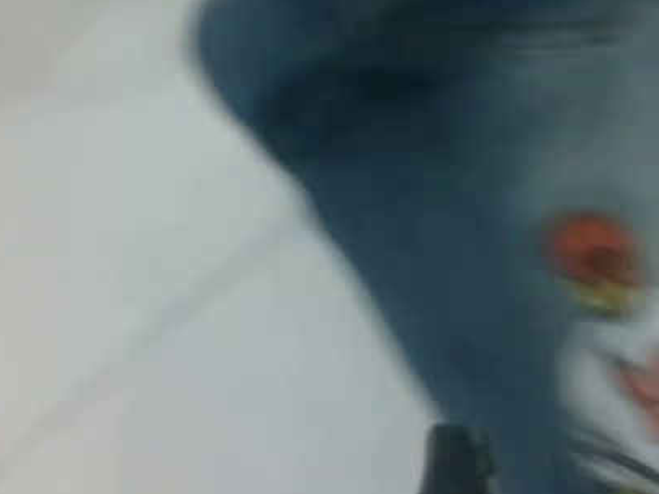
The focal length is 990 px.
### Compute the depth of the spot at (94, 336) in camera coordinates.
Approx. 332 millimetres.

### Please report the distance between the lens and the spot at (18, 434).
Approx. 336 millimetres.

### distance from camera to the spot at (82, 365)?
Approx. 332 millimetres.

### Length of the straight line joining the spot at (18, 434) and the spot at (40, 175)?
Approx. 88 millimetres.

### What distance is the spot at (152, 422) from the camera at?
Approx. 320 millimetres.

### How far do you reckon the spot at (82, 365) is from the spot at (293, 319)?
Approx. 75 millimetres.

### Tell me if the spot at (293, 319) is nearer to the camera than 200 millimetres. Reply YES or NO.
NO.

